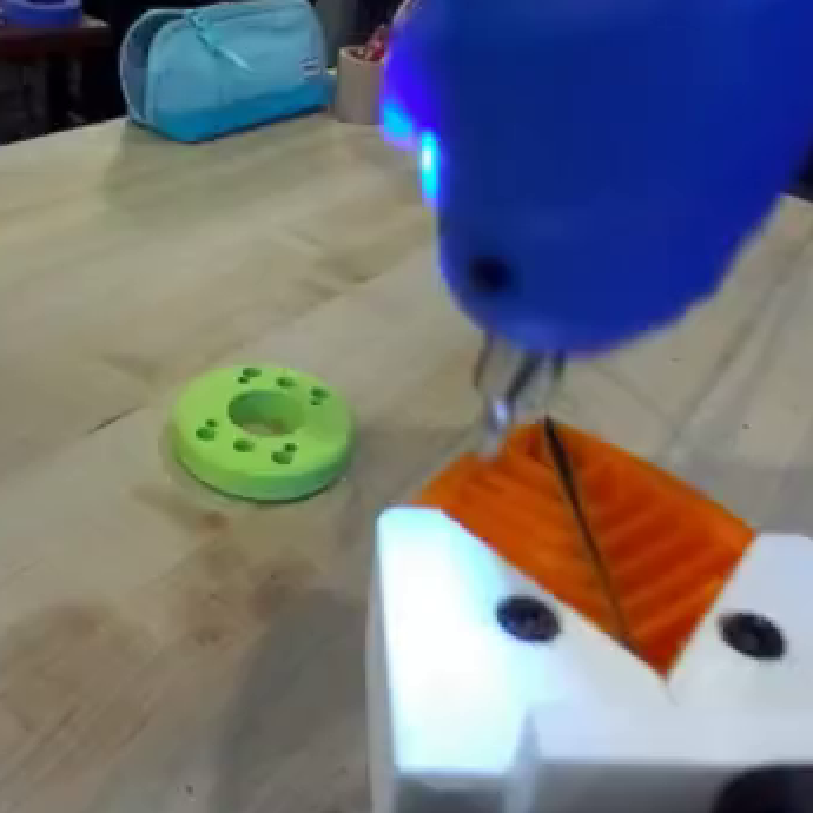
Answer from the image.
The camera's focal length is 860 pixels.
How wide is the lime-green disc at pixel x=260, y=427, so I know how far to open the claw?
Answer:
87 millimeters
